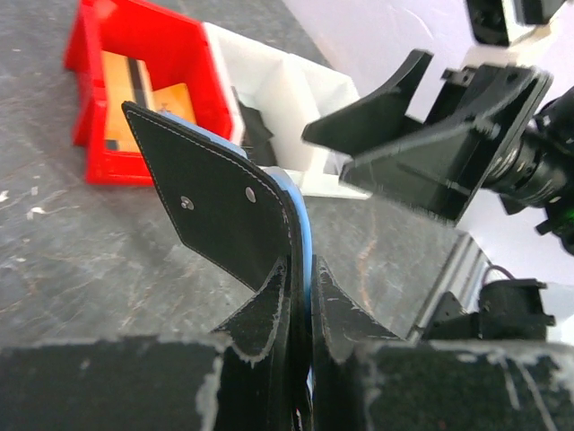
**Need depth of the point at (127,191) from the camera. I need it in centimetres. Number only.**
36.2

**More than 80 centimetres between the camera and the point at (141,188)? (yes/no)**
no

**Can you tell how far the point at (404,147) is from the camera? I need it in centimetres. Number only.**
22.3

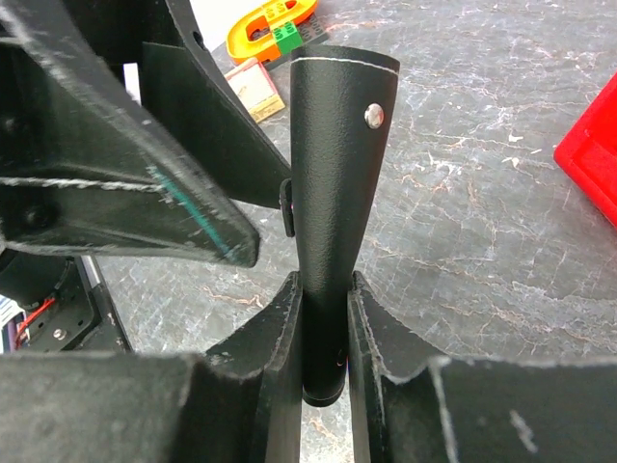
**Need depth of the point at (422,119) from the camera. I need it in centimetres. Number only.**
38.2

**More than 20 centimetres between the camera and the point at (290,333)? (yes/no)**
no

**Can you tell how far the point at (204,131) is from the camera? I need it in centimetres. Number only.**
17.5

